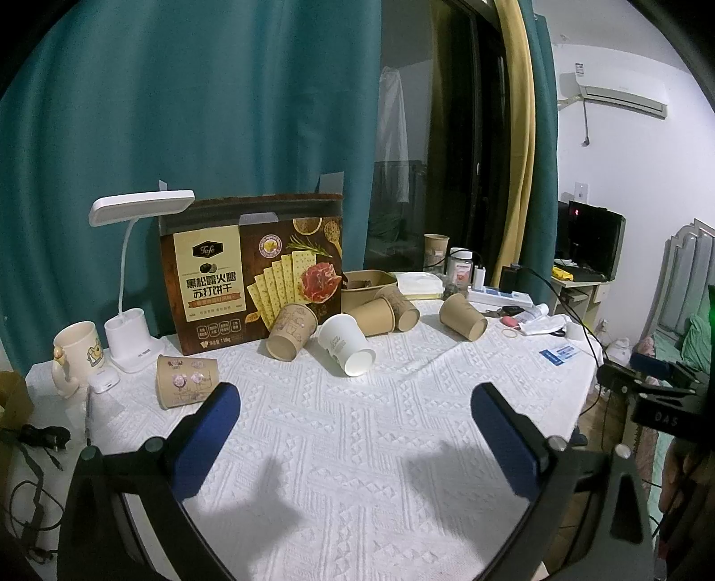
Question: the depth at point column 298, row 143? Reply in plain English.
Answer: Looks like 0.509 m.

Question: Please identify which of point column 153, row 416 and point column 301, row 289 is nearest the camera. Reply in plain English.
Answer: Point column 153, row 416 is closer.

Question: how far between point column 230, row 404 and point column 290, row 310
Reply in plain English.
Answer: approx 0.365 m

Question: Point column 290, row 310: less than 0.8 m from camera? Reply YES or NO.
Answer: YES

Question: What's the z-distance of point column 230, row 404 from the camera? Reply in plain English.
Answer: Roughly 0.101 m from the viewpoint.

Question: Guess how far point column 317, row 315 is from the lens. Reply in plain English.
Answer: Around 0.545 m.

